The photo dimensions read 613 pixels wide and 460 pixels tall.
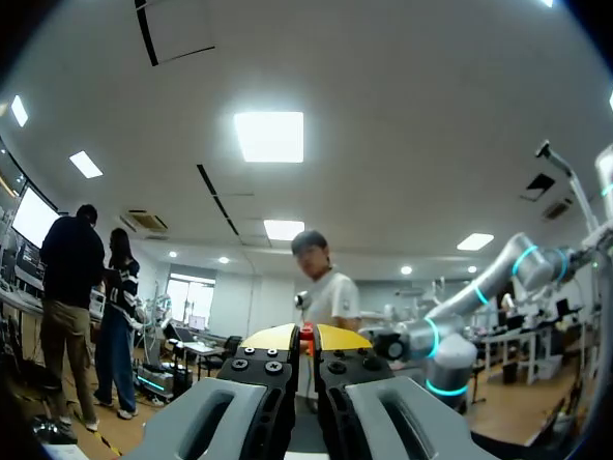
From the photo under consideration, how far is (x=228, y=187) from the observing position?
250.8 centimetres

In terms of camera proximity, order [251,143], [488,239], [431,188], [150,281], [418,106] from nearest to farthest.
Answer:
[418,106], [251,143], [431,188], [488,239], [150,281]

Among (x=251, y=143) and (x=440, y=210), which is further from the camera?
(x=440, y=210)

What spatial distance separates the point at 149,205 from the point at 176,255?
198.7cm

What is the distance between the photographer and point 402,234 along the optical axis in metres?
3.433

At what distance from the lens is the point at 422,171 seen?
6.933 feet

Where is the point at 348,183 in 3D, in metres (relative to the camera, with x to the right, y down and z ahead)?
(0.474, -0.522, 2.419)

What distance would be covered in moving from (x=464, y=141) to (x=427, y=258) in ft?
10.114

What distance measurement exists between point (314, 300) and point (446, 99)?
1.824 metres

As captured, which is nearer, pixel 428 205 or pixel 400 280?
pixel 428 205

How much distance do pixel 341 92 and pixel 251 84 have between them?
27.27 inches

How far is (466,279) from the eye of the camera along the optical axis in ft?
16.397

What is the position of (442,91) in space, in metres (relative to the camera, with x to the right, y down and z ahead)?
(1.082, -1.109, 1.241)

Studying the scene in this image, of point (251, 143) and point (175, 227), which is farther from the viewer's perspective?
point (175, 227)

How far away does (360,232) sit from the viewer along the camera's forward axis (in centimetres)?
341.8

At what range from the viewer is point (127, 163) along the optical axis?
1.989 metres

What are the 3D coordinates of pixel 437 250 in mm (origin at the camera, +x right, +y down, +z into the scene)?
(2696, 415, 3942)

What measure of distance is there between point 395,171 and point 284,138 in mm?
1216

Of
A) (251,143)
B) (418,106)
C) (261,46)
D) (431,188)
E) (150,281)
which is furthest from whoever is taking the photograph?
(150,281)

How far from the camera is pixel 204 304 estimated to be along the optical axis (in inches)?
187.46

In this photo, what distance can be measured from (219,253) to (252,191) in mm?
2167

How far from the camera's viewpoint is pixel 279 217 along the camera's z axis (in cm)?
312.2

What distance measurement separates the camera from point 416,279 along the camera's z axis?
5119mm
